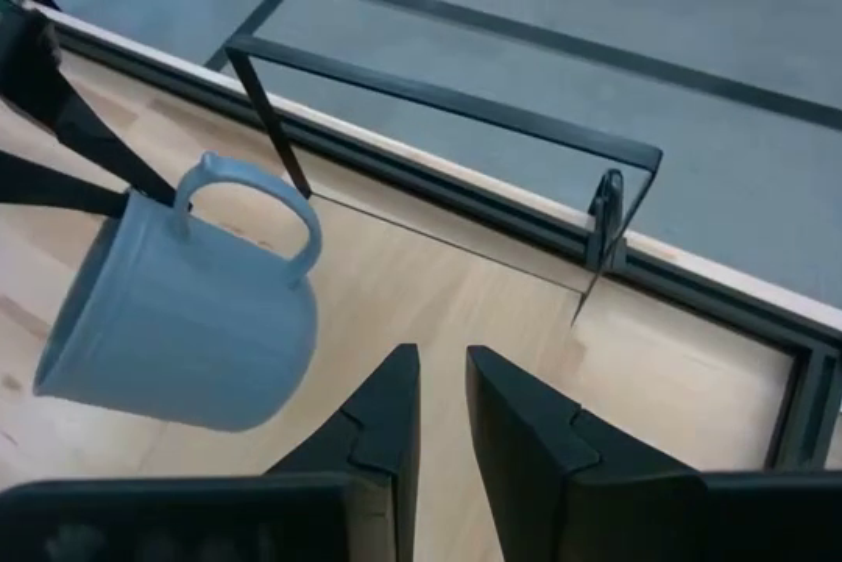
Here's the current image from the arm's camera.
What translation, sideways and vertical only, points the jaws at the handle at [219, 169]? Reply in plain English.
Answer: To line the gripper up with the handle at [219, 169], it should move 7.6 centimeters to the left and 2.9 centimeters up.
In a straight line, how far is the mug at [181, 345] from the fingertips? Reply in plain English.
Answer: The mug at [181, 345] is located 11.9 centimeters from the end effector's fingertips.
How far forward is the handle at [219, 169], measured from the fingertips along where the gripper points? Reply in plain English.
Answer: The fingertips would draw level with the handle at [219, 169] after a forward move of 8.4 centimeters.
